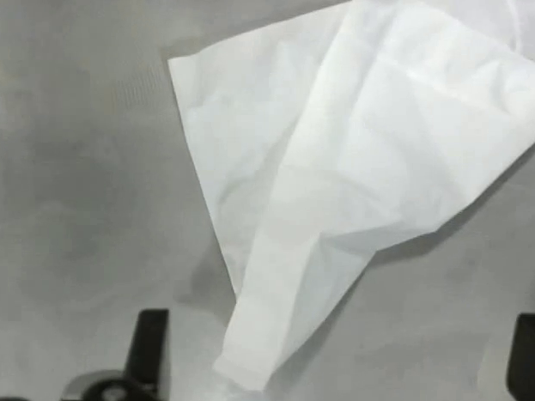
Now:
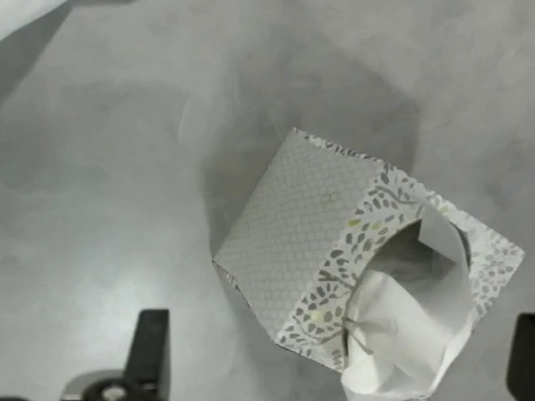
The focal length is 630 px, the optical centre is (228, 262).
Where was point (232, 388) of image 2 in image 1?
out of view
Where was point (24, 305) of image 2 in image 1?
out of view
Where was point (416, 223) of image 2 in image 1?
out of view
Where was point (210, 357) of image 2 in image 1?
out of view
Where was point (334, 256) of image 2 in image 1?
out of view
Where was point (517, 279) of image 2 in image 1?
out of view
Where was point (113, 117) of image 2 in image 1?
[408, 391]
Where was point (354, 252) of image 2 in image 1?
out of view
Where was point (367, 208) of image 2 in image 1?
out of view
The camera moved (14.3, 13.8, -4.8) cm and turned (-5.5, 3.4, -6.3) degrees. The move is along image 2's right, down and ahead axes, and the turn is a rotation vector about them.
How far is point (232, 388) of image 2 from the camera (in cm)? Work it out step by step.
Same point in image 1: out of view, so can't triangulate
Estimated depth ≈ 48.7 cm
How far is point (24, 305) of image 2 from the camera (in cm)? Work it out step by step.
Same point in image 1: out of view, so can't triangulate
Estimated depth ≈ 42.1 cm
